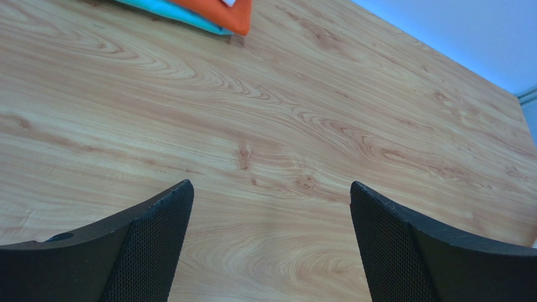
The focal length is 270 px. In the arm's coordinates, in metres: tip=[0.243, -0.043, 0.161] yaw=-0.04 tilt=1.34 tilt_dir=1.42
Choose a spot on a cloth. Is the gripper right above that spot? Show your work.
Cloth: at (183, 17)
Spot straight below the gripper: (207, 231)
Gap right in the picture ≈ -0.065 m
Gap up in the picture ≈ 0.248 m
Picture right, in the arm's axes = (cos(yaw), sin(yaw)) = (cos(-0.04), sin(-0.04)) = (0.999, -0.040)
Picture up, in the arm's axes = (-sin(yaw), cos(yaw)) = (0.040, 0.999)
Move = gap right × picture right + gap up × picture up = -0.065 × (0.999, -0.040) + 0.248 × (0.040, 0.999) = (-0.055, 0.250) m
New position = tip + move = (0.243, -0.043) + (-0.055, 0.250) = (0.188, 0.207) m
Distance to move = √((-0.055)² + 0.250²) = 0.256 m
Lined up (within 0.02 m)? 0.256 ≥ 0.02, so no
